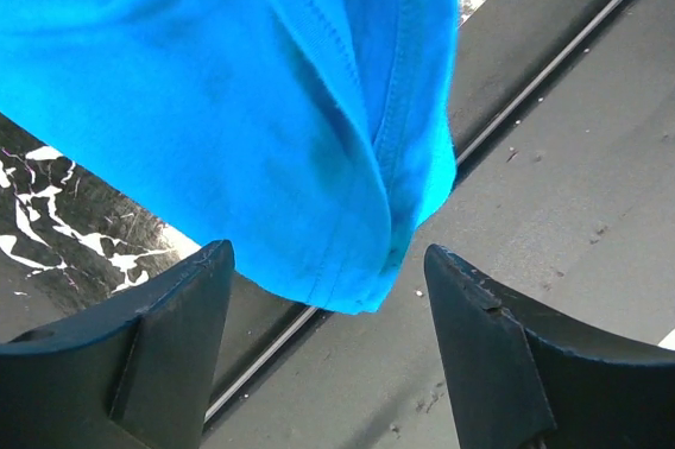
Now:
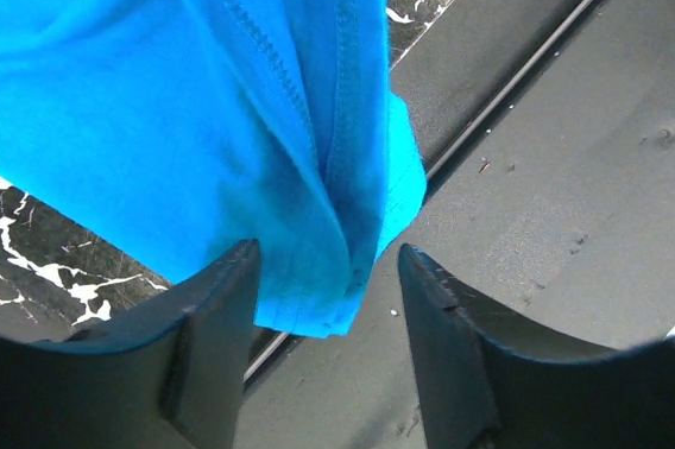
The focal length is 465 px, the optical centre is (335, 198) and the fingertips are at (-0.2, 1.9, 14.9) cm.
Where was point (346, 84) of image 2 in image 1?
[403, 69]
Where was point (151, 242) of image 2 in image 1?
[194, 216]
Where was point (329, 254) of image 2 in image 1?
[369, 233]
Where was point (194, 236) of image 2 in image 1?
[236, 212]
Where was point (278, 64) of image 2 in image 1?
[341, 48]
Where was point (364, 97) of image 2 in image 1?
[422, 81]
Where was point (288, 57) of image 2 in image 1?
[347, 42]
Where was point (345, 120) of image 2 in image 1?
[398, 103]
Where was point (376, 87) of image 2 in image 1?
[437, 71]
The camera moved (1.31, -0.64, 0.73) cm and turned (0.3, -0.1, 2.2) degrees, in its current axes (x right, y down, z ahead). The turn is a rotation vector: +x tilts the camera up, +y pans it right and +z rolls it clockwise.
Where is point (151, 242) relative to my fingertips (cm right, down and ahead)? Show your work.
Match in image 1: (194, 216)
Lens distortion: small
With the camera's turn undone = (194, 216) rotated by (-0.3, 0.1, -2.2) degrees = (196, 224)
Disparity in x = 196 - 151 = 45 px
Pixels from centre = 196 - 335 = -139 px
Depth = (focal length · move right - pixels from centre · move ahead) / disparity = (465 · 1.31 - (-139) · 0.73) / 45 = (609.15 - (-101.47)) / 45 = 710.62 / 45 = 15.8 cm
Right of the camera = (x - centre x) · depth / focal length = (151 - 335) · 15.8 / 465 = -6.3 cm
Down from the camera = (y - centre y) · depth / focal length = (242 - 198) · 15.8 / 465 = 1.5 cm
Offset = (right, down, depth) - fingertips = (-6.3, 1.5, 15.8) - (-0.2, 1.9, 14.9) = (-6.1, -0.4, 0.9) cm
Is that point where the fingertips would close? no
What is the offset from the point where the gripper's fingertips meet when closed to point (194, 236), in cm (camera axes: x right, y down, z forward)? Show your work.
Match in image 1: (236, 212)
Lens distortion: small
With the camera's turn undone = (236, 212) rotated by (-0.3, 0.1, -2.2) degrees = (237, 218)
Disparity in x = 237 - 194 = 43 px
Pixels from centre = 237 - 335 = -98 px
Depth = (focal length · move right - pixels from centre · move ahead) / disparity = (465 · 1.31 - (-98) · 0.73) / 43 = (609.15 - (-71.54)) / 43 = 680.69 / 43 = 15.8 cm
Right of the camera = (x - centre x) · depth / focal length = (194 - 335) · 15.8 / 465 = -4.8 cm
Down from the camera = (y - centre y) · depth / focal length = (236 - 198) · 15.8 / 465 = 1.3 cm
Offset = (right, down, depth) - fingertips = (-4.8, 1.3, 15.8) - (-0.2, 1.9, 14.9) = (-4.6, -0.6, 0.9) cm
Is that point where the fingertips would close? maybe
